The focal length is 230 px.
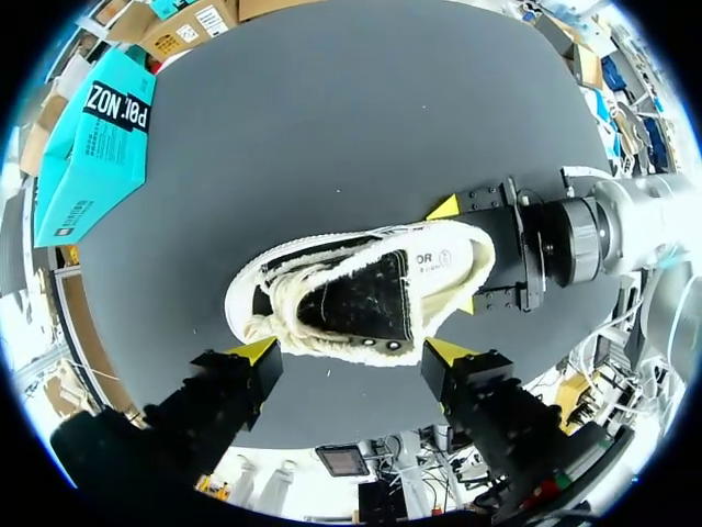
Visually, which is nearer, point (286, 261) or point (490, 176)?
point (286, 261)

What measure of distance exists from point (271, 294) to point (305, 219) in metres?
0.093

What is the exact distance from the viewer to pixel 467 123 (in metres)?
0.218

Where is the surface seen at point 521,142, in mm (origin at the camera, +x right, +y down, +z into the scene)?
(224, -154, 219)

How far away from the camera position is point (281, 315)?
156 mm

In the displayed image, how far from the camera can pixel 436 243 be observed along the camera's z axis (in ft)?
0.676

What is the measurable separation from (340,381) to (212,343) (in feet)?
0.560

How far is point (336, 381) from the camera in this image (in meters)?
0.249

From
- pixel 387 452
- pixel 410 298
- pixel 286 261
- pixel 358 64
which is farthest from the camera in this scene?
pixel 387 452

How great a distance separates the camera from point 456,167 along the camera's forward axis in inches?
8.82

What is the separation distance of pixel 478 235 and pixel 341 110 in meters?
0.192

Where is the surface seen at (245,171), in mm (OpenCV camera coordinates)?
(-119, -95, 224)

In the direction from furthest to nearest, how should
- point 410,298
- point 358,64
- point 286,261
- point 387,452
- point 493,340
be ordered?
point 387,452 > point 493,340 > point 358,64 > point 286,261 > point 410,298

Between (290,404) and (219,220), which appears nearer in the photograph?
(219,220)

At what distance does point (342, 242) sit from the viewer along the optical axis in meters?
0.214

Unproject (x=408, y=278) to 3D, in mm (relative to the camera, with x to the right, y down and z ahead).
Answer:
(33, 12, 134)

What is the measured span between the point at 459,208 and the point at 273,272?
178 millimetres

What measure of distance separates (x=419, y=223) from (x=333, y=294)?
116mm

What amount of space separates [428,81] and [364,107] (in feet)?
0.307

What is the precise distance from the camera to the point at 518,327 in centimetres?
24.4

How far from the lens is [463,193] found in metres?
0.201

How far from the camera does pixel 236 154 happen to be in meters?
0.222
